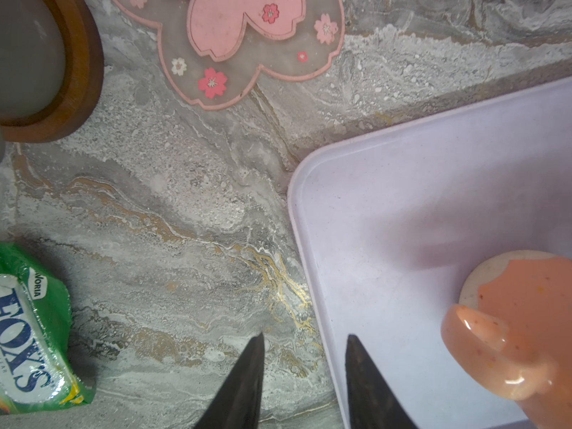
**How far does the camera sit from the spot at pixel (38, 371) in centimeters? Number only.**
19.5

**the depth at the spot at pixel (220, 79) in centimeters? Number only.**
16.0

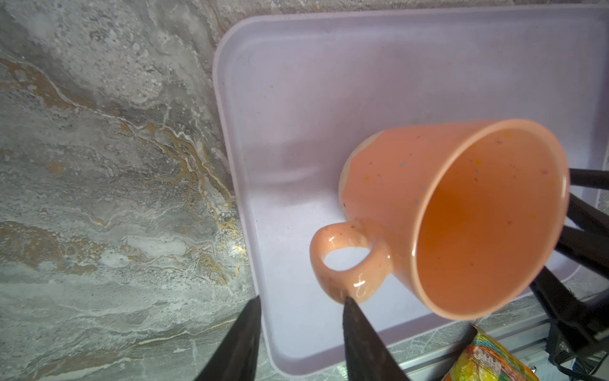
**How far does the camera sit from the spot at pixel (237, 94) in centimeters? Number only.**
14.6

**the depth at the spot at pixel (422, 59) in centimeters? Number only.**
17.2

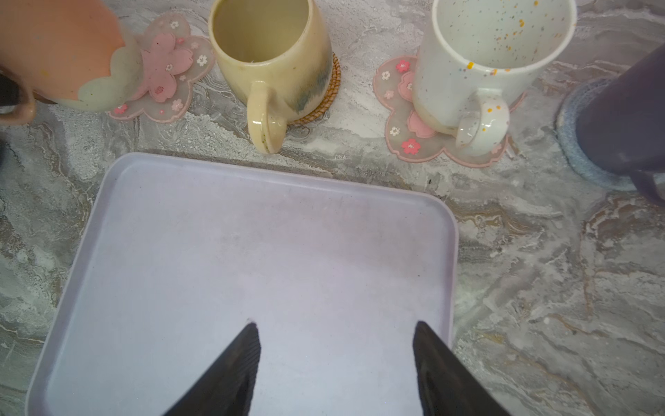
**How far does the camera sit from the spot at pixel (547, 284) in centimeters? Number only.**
20.6

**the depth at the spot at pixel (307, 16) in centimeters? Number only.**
19.4

